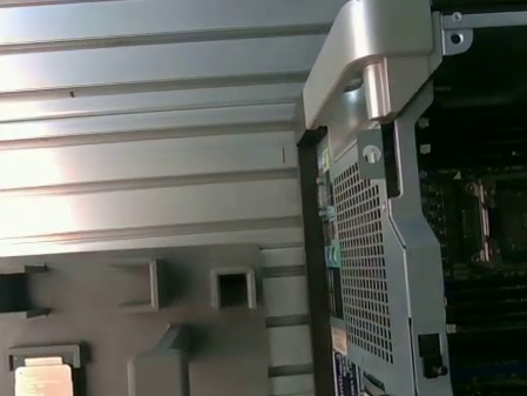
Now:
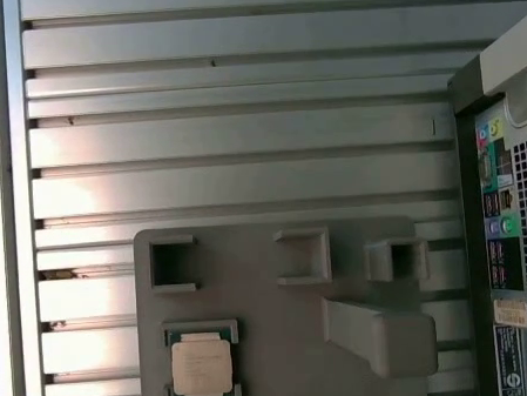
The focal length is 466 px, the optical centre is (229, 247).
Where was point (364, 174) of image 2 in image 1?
[214, 202]
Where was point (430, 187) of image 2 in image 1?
[280, 214]
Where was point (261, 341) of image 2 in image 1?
[108, 364]
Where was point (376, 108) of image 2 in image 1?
[227, 138]
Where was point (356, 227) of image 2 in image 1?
[203, 254]
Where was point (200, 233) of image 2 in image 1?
[49, 261]
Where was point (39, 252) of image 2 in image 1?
out of view
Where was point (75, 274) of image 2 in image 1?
out of view
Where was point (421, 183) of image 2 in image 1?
[271, 211]
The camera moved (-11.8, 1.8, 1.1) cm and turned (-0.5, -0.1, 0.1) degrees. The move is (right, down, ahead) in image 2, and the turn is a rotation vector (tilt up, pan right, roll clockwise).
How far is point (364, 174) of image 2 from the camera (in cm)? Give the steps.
Match in image 1: (214, 202)
Lens distortion: small
Without the rotation = (214, 202) rotated by (0.5, 0.1, -0.1) degrees = (215, 198)
Shift in x = 215 - 364 = -149 px
Pixels from centre = 215 - 229 = -14 px
Depth = (focal length * move right - pixels from centre * move ahead) / shift = (466 * (-11.8) - (-14) * 1.1) / (-149) = (-5498.8 - (-15.4)) / (-149) = -5483.4 / (-149) = 36.8 cm
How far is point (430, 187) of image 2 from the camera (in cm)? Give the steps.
Match in image 1: (280, 214)
Lens distortion: small
Without the rotation = (280, 214) rotated by (0.5, 0.1, -0.1) degrees = (281, 210)
Shift in x = 281 - 430 = -149 px
Pixels from centre = 281 - 229 = 52 px
Depth = (focal length * move right - pixels from centre * move ahead) / shift = (466 * (-11.8) - 52 * 1.1) / (-149) = (-5498.8 - 57.2) / (-149) = -5556 / (-149) = 37.3 cm
